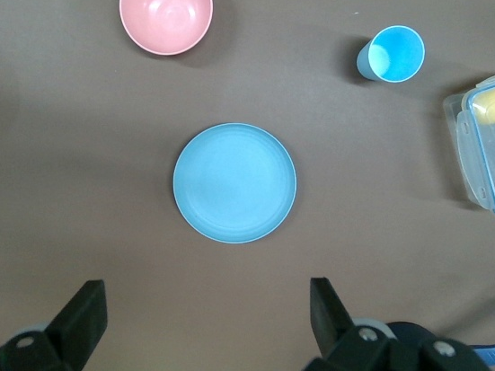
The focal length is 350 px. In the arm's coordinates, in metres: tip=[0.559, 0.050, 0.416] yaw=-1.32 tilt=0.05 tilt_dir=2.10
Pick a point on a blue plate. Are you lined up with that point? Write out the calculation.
Blue plate: pixel (234, 184)
Going straight down, the gripper lands at: (234, 160)
Offset right in the image ~ 0.000 m
Offset up in the image ~ -0.042 m
Image right, in the arm's axes = (cos(yaw), sin(yaw)) = (cos(-1.32), sin(-1.32)) = (0.248, -0.969)
Image up, in the arm's axes = (-sin(yaw), cos(yaw)) = (0.969, 0.248)
Move = offset right * image right + offset up * image up = 0.000 * (0.248, -0.969) + (-0.042) * (0.969, 0.248) = (-0.041, -0.010) m
Target = tip + move = (0.559, 0.050) + (-0.041, -0.010) = (0.518, 0.040) m
Length of the move = sqrt((-0.041)**2 + (-0.010)**2) = 0.042 m
Lined up (within 0.02 m)? 0.042 >= 0.02, so no
